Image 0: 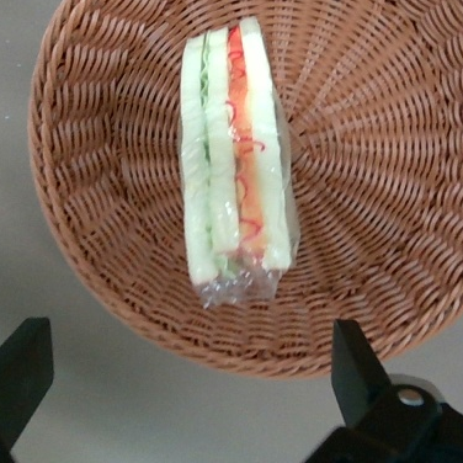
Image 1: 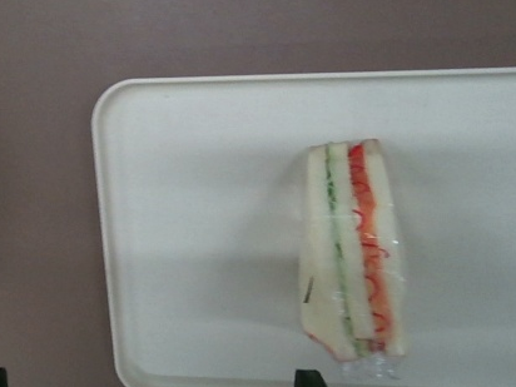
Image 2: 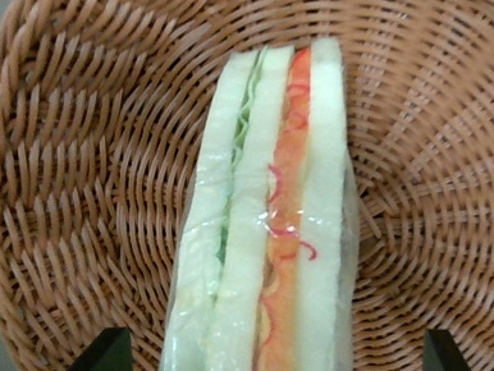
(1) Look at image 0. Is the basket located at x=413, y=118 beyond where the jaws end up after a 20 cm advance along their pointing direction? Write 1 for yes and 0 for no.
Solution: 0
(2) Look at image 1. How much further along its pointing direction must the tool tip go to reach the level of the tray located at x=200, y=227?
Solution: Along where the gripper points, the separation between its tips and the tray located at x=200, y=227 is 21.3 cm.
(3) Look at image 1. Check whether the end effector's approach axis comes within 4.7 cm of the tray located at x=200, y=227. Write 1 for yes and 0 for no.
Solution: 1
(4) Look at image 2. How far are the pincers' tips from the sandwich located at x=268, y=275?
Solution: The sandwich located at x=268, y=275 lies roughly 3.2 cm from the fingertips.
